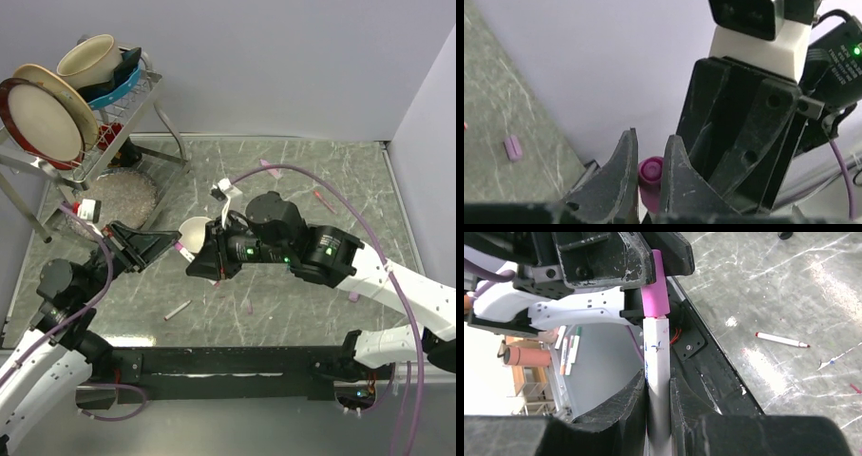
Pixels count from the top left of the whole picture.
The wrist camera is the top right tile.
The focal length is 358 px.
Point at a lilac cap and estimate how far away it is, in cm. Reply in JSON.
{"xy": [514, 147], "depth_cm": 62.0}
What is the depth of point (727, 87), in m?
0.211
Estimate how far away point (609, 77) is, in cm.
83.5
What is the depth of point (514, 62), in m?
0.842
